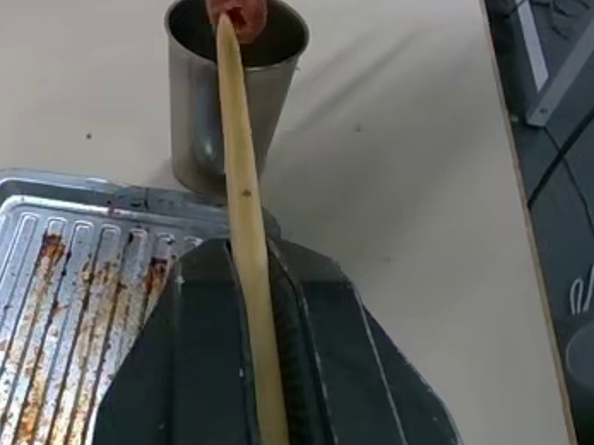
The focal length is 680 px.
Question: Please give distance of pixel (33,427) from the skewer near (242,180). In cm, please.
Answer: 17 cm

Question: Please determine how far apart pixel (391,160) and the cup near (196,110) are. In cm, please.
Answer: 12 cm

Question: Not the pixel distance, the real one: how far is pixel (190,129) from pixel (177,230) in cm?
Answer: 5 cm

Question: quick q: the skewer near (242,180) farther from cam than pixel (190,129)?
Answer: no

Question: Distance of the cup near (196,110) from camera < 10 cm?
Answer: no

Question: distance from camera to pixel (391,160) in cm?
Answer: 36 cm

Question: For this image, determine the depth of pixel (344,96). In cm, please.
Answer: 39 cm

